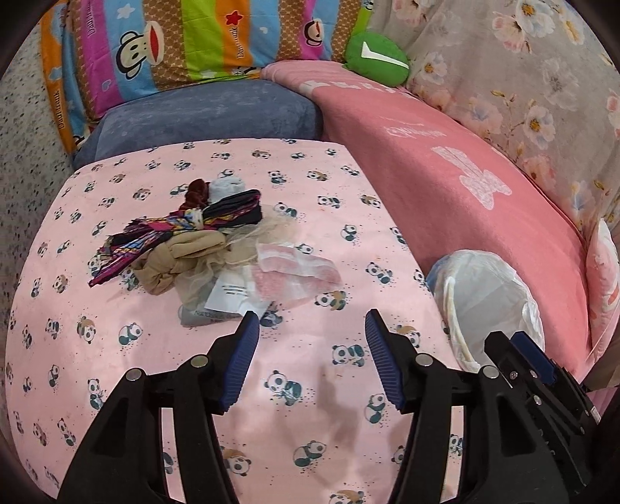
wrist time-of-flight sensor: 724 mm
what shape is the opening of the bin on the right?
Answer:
roughly round
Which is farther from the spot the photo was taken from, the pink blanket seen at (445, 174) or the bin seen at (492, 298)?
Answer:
the pink blanket
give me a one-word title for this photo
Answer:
laundry
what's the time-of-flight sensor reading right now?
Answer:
724 mm
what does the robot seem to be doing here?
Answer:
sorting or tidying small clothes
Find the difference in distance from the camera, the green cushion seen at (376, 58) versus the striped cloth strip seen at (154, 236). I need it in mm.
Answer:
about 676 mm
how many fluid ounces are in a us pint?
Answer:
there are 16 us fluid ounces in a us pint.
